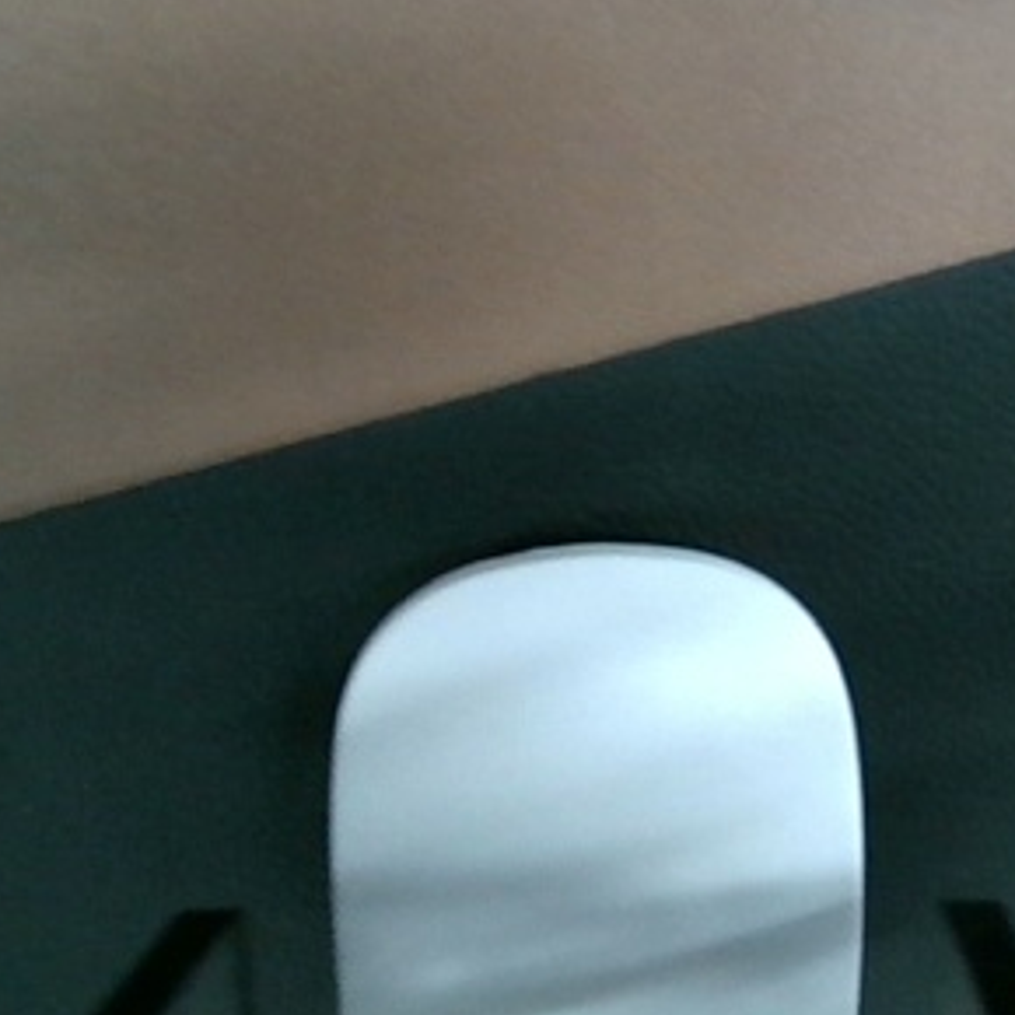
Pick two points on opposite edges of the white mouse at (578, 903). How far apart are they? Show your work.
Actual size ≈ 5.9 cm
Edges: (334, 903), (862, 903)
Size in the image = 862 - 334 = 528 px
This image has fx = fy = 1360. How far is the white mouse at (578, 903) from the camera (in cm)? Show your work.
Distance from the camera = focal length × actual size / size in the image = 1360 × 5.9 / 528 = 15.2 cm
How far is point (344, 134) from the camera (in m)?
0.139
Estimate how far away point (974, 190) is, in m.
0.149
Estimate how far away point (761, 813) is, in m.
0.149
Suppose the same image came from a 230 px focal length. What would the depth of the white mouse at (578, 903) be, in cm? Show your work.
Distance from the camera = focal length × actual size / size in the image = 230 × 5.9 / 528 = 2.6 cm
